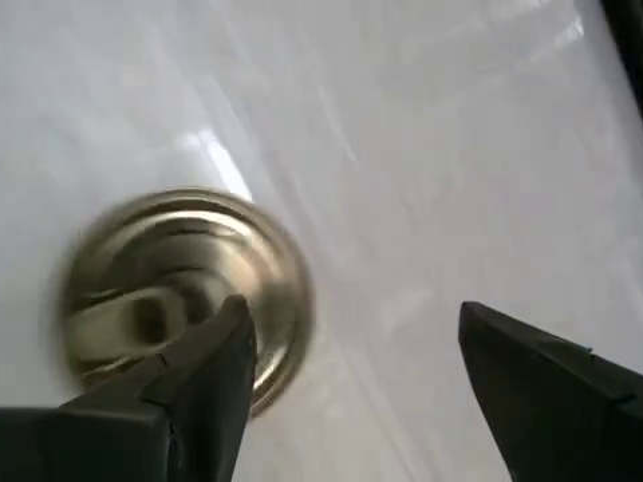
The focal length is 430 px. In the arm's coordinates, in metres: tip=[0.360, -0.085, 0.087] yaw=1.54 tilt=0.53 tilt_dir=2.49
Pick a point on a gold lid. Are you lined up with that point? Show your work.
Gold lid: at (276, 289)
Going straight down, the gripper lands at: (278, 295)
Offset right in the picture ≈ -0.001 m
Offset up in the picture ≈ 0.003 m
Picture right, in the arm's axes = (cos(yaw), sin(yaw)) = (cos(1.54), sin(1.54)) = (0.031, 1.000)
Picture up, in the arm's axes = (-sin(yaw), cos(yaw)) = (-1.000, 0.031)
Move = offset right × picture right + offset up × picture up = -0.001 × (0.031, 1.000) + 0.003 × (-1.000, 0.031) = (-0.003, -0.001) m
Target = tip + move = (0.360, -0.085) + (-0.003, -0.001) = (0.357, -0.086) m
Distance to move = √((-0.003)² + (-0.001)²) = 0.003 m
Lined up (within 0.02 m)? 0.003 < 0.02, so yes
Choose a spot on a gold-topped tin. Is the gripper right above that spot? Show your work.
Gold-topped tin: at (156, 301)
Going straight down, the gripper lands at: (278, 295)
Offset right in the picture ≈ -0.054 m
Offset up in the picture ≈ -0.002 m
Picture right, in the arm's axes = (cos(yaw), sin(yaw)) = (cos(1.54), sin(1.54)) = (0.031, 1.000)
Picture up, in the arm's axes = (-sin(yaw), cos(yaw)) = (-1.000, 0.031)
Move = offset right × picture right + offset up × picture up = -0.054 × (0.031, 1.000) + (-0.002) × (-1.000, 0.031) = (0.000, -0.054) m
Target = tip + move = (0.360, -0.085) + (0.000, -0.054) = (0.360, -0.139) m
Distance to move = √(0.000² + (-0.054)²) = 0.054 m
Lined up (within 0.02 m)? 0.054 ≥ 0.02, so no
